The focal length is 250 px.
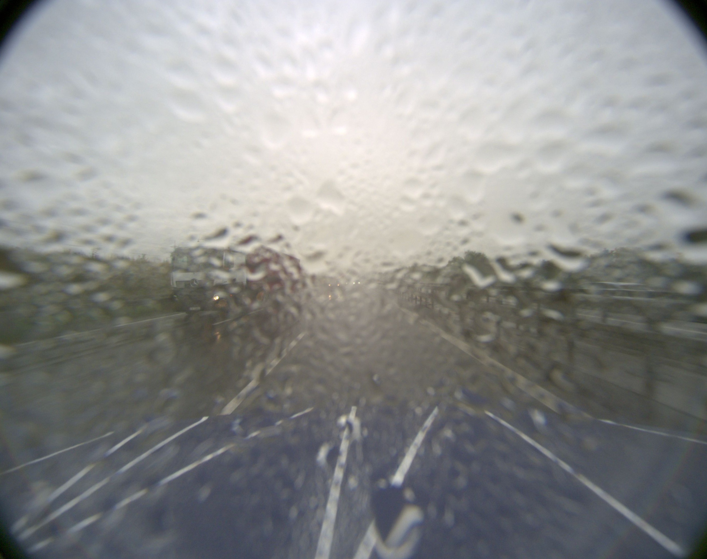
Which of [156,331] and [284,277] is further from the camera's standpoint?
[284,277]

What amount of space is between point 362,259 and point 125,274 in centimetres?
2385

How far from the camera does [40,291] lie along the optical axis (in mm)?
13203

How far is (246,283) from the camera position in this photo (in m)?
13.7

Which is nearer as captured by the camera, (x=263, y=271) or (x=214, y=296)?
(x=214, y=296)

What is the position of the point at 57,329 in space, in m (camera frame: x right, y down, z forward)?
(-11.94, 1.91, 9.97)

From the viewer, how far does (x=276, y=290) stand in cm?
1769

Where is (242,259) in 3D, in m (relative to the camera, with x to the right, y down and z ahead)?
(-6.10, -1.23, 13.46)

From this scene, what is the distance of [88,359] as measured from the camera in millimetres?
5728

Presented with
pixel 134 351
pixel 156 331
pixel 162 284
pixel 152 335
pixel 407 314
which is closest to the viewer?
pixel 134 351

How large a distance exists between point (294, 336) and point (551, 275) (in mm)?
40436

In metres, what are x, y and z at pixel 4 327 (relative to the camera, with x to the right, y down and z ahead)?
(-12.66, 1.64, 8.97)

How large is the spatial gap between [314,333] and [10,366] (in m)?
6.48

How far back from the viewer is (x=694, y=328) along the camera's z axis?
305cm

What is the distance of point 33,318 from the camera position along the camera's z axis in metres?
9.44

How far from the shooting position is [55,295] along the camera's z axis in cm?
1366

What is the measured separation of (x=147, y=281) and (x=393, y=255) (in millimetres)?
25382

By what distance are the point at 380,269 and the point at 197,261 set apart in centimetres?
1269

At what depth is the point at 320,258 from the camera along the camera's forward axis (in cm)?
810

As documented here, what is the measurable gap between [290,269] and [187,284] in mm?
11926

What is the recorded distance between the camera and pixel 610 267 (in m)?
29.5

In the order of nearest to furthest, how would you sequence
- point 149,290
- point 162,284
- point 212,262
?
1. point 212,262
2. point 149,290
3. point 162,284

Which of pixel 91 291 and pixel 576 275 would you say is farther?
pixel 576 275
